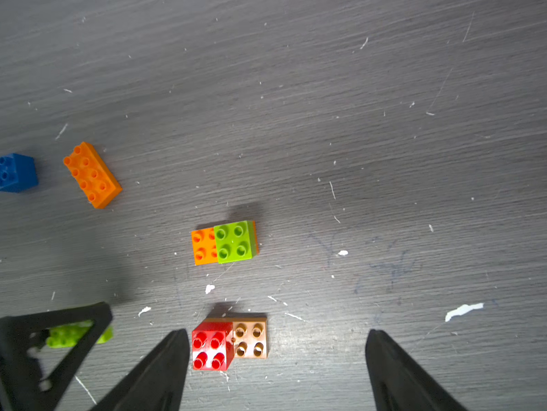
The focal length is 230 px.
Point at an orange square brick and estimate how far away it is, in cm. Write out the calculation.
Pixel: (97, 182)
Opposite edges: (73, 149), (110, 201)
Span in the image = sqrt((110 - 73)**2 + (201 - 149)**2) = 64 px
Actual span ~ 6.5 cm
Distance = focal length * actual span / span in the image = 230 * 6.5 / 64 = 23.4 cm
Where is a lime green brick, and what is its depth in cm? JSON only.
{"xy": [237, 246], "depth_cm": 19.9}
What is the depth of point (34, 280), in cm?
26.8
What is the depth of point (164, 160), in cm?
24.8
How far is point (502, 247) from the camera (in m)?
0.20
